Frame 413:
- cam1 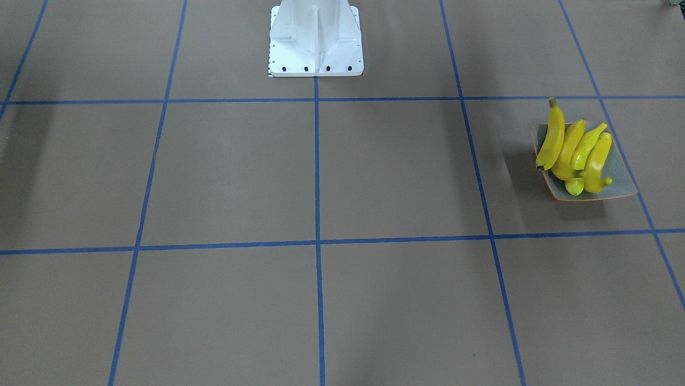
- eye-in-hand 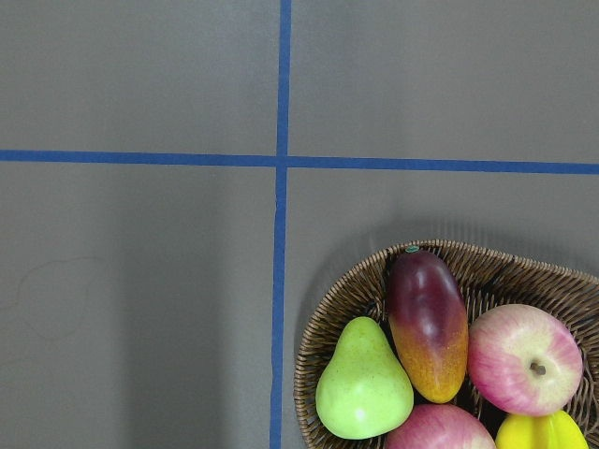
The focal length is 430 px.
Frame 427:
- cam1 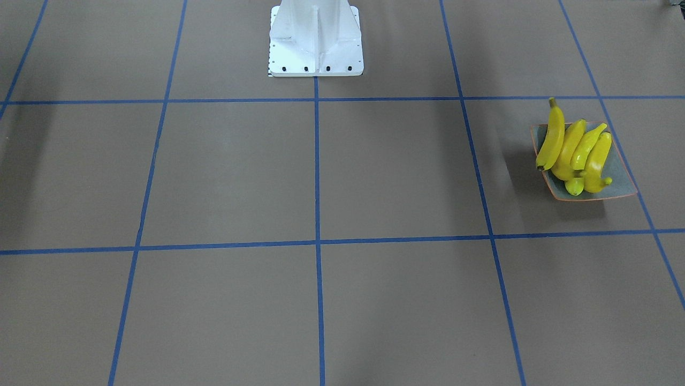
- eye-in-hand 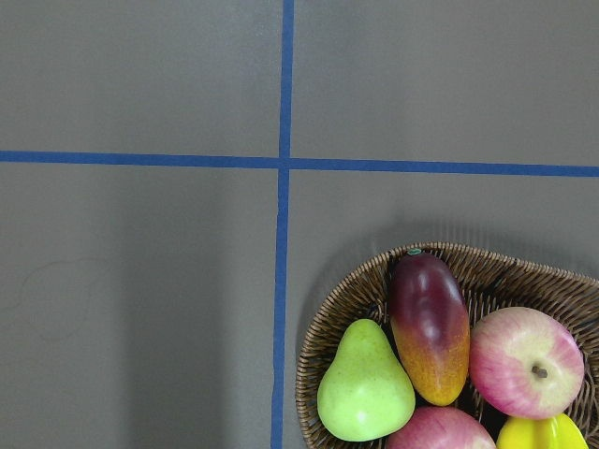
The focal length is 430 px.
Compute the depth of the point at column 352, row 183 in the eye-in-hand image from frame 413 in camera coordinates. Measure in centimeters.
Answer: 39 cm
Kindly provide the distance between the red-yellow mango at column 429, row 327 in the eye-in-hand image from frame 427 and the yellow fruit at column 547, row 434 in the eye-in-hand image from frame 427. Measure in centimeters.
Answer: 12 cm
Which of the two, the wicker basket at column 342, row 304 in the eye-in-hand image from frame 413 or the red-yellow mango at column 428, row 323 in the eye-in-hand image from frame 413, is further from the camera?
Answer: The wicker basket
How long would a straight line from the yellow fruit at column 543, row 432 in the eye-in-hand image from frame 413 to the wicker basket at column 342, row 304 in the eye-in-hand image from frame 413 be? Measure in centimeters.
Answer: 17 cm
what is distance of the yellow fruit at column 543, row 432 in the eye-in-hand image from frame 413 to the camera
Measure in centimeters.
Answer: 32 cm
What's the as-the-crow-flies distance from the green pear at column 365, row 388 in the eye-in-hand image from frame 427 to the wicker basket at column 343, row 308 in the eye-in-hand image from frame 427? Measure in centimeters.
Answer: 7 cm
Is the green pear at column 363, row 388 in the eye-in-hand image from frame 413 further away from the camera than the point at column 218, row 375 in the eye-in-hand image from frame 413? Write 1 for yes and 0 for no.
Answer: 0
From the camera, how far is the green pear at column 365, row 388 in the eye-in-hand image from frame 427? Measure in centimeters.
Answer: 32 cm
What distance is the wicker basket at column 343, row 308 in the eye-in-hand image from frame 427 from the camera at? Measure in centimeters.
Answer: 36 cm
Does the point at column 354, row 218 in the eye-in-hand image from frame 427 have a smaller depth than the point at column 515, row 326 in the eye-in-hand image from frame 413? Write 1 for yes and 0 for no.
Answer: 0
